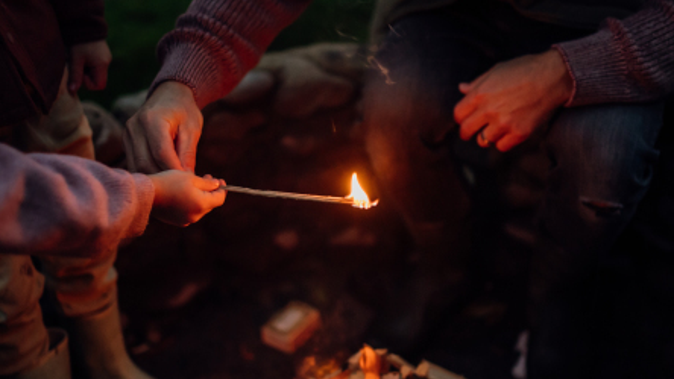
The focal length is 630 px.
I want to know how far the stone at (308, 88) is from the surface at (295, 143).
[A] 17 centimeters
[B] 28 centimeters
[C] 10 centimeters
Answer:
[C]
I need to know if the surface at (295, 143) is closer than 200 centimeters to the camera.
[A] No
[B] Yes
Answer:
[B]
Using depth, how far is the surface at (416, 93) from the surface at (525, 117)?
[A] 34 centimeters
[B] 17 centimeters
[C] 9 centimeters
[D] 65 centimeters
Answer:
[B]
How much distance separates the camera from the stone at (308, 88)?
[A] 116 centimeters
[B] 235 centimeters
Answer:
[A]
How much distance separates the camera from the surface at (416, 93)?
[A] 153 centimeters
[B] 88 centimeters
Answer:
[B]
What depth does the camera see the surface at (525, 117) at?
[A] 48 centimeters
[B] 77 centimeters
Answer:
[B]
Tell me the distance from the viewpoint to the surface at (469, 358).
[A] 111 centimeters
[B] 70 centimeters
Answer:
[A]
